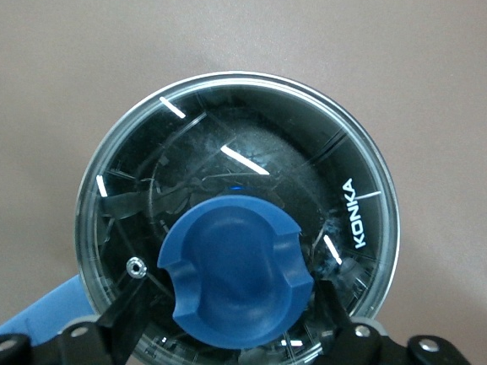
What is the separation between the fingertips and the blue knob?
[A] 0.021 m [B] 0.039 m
[B]
